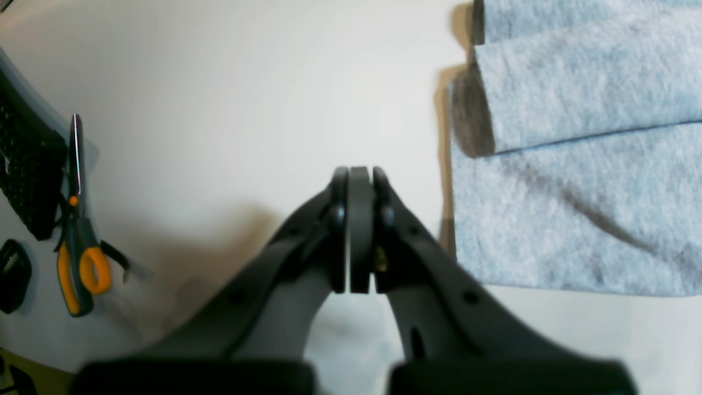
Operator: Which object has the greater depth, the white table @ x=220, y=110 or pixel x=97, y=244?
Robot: pixel x=97, y=244
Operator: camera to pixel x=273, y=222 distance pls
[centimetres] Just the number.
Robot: 25.5
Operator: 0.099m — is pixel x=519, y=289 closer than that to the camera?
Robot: No
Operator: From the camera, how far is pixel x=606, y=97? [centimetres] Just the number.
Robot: 16.1
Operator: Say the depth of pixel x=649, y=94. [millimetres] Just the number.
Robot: 156
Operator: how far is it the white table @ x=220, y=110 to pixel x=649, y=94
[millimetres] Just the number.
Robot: 301
